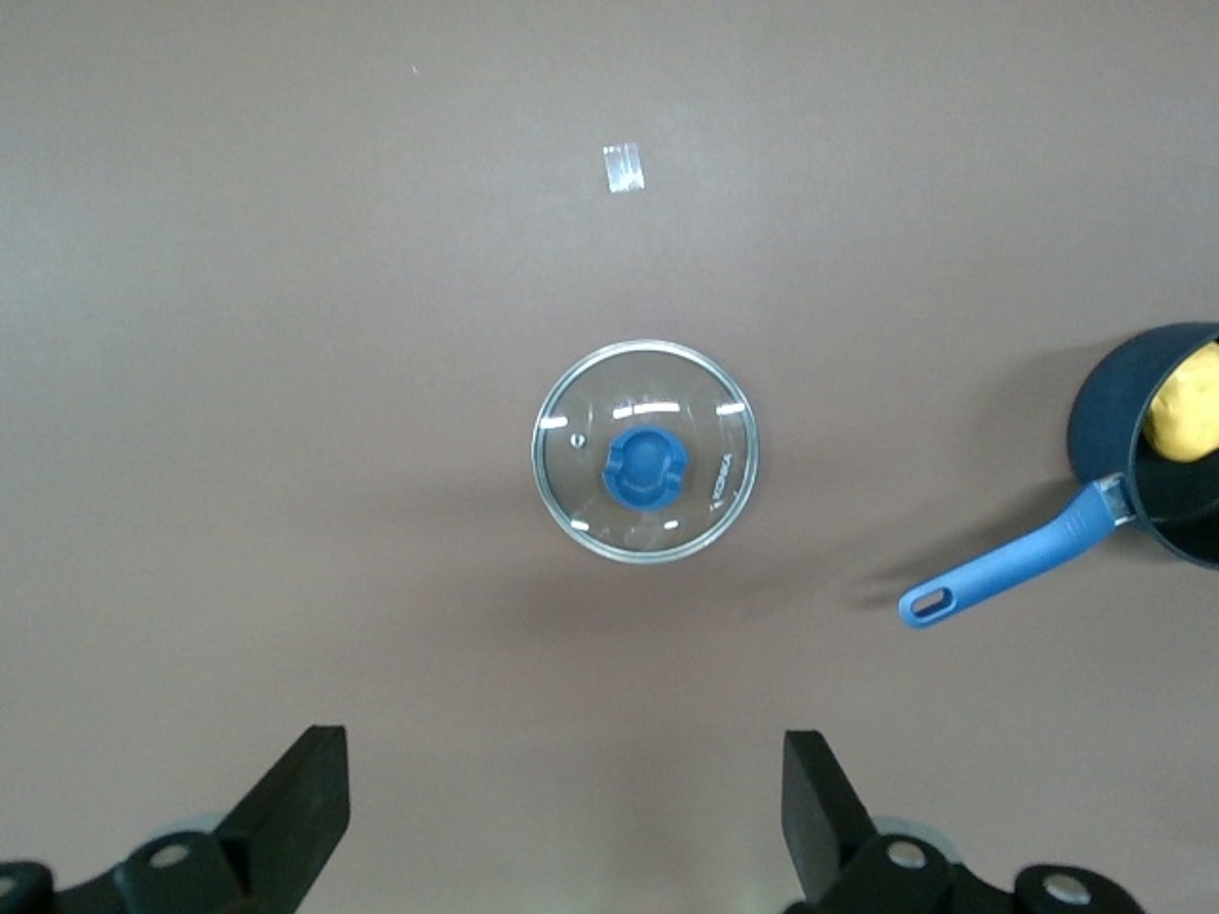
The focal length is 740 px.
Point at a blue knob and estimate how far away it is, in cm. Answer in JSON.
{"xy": [644, 465], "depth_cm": 52.0}
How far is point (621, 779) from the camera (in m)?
0.62
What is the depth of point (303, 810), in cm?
12.9
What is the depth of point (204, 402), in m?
0.56
